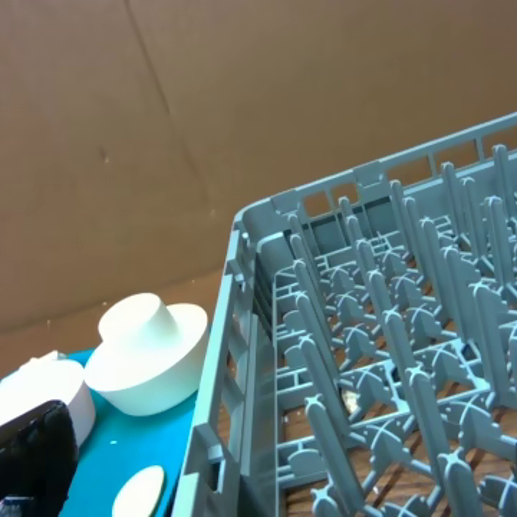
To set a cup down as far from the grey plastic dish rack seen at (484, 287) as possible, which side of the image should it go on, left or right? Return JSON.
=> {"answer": "left"}
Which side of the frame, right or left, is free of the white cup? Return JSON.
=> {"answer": "right"}
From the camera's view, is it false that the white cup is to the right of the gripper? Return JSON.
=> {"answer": "yes"}
